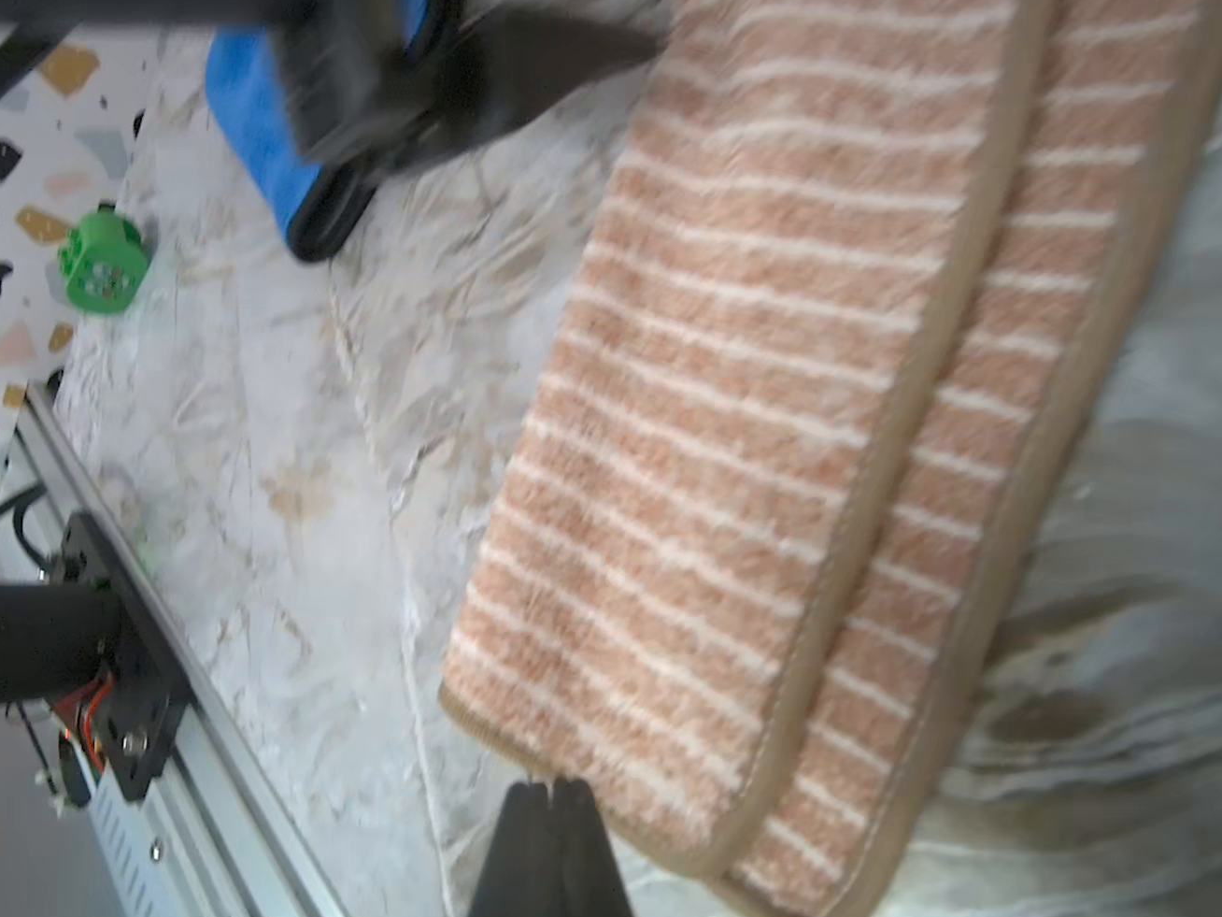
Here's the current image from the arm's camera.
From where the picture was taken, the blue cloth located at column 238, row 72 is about 342 millimeters away.
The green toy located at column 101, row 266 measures 65 millimeters across.
